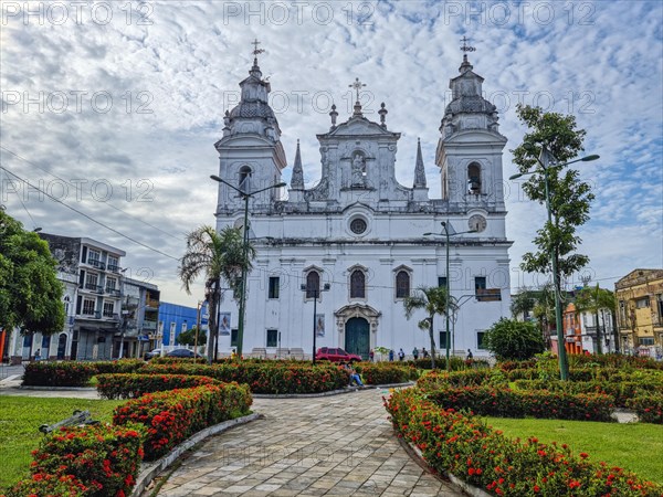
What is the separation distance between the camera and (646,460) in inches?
285

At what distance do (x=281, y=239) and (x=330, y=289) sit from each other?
4.90 m

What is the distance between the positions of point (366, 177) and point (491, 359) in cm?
1445

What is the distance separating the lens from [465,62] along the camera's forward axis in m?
38.6

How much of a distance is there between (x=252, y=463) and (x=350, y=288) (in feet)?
94.3

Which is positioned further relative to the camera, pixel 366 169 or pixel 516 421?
pixel 366 169

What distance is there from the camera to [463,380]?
15.5m

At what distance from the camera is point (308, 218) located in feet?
121

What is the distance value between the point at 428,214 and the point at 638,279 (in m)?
16.0

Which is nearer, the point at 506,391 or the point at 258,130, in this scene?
the point at 506,391

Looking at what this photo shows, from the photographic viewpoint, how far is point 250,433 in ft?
31.9

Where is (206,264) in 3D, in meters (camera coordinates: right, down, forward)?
(-5.10, 0.65, 21.86)

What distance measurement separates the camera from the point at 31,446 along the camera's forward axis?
7.55 metres

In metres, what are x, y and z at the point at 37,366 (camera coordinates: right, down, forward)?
(-9.53, 3.81, 17.39)

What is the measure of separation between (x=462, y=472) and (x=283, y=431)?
4401 mm

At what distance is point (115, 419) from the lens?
759 cm

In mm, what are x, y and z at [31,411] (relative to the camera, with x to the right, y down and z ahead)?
(-6260, 3401, 11211)

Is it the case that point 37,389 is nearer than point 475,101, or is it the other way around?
point 37,389

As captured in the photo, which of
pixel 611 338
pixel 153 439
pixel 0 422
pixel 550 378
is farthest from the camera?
pixel 611 338

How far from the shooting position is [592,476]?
15.9 feet

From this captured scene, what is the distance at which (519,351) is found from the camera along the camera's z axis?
23438 millimetres

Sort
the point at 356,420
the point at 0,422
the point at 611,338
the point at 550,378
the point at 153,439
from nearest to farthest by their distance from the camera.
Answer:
the point at 153,439 < the point at 0,422 < the point at 356,420 < the point at 550,378 < the point at 611,338

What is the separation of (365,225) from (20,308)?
22857mm
